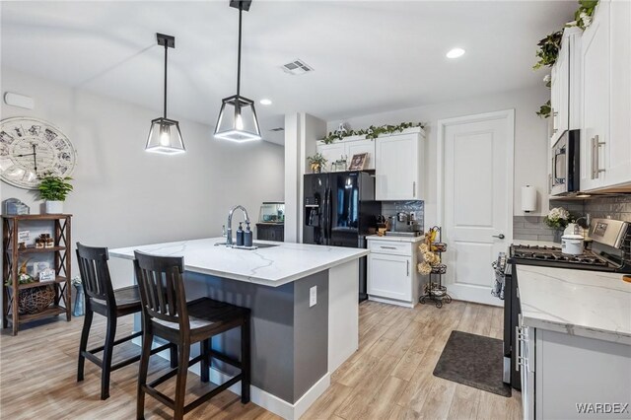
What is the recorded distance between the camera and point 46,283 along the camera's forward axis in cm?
319

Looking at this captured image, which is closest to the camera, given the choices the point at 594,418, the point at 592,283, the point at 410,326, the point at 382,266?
the point at 594,418

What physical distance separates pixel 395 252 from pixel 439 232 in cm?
73

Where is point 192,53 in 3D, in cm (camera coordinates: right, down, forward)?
(-112, -142, 282)

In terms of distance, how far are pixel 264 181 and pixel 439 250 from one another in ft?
12.6

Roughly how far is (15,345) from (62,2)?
2.91m

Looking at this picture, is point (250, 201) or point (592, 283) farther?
point (250, 201)

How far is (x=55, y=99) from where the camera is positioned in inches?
136

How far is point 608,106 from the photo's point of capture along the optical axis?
1.33 metres

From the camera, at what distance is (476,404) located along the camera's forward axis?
2.01 m

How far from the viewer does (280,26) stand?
2.39 m

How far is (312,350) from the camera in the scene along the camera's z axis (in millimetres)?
2041

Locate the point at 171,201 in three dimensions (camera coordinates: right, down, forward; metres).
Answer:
(-2.17, -0.13, 4.64)

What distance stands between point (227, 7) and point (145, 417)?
2.73 m

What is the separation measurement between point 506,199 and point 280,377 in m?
3.36

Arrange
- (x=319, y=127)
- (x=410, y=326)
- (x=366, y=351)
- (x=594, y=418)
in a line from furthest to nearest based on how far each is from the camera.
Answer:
(x=319, y=127), (x=410, y=326), (x=366, y=351), (x=594, y=418)

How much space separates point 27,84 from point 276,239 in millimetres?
4004

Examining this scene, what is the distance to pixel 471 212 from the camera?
4.02 m

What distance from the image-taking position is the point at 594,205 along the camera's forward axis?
283 centimetres

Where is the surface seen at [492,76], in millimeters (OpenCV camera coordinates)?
(1882, -1421, 3289)

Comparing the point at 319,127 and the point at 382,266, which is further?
the point at 319,127

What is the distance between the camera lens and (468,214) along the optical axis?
4035 millimetres

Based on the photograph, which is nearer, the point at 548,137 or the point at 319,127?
the point at 548,137
